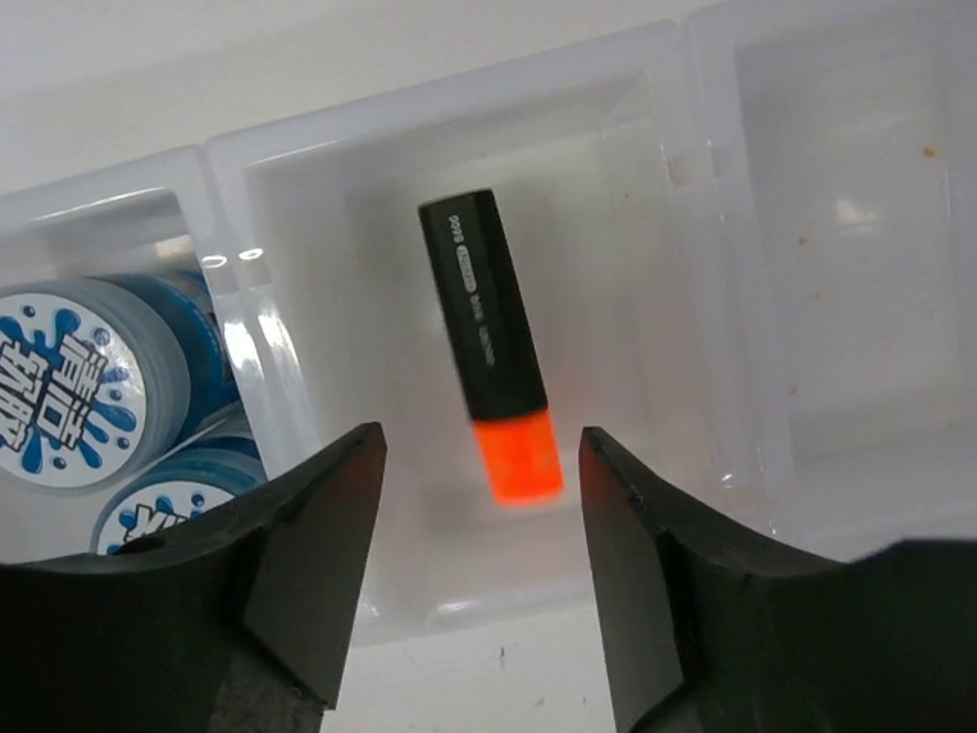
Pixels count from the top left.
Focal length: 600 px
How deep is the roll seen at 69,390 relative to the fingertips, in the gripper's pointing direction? about 0.021 meters
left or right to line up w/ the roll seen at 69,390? left
